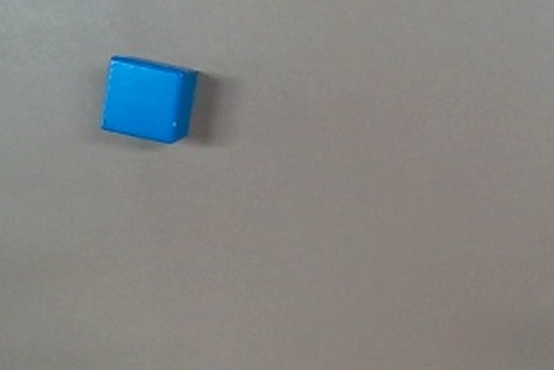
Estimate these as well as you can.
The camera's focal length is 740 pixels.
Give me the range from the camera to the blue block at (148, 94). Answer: Around 49.3 cm
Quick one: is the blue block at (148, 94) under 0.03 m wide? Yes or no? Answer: No
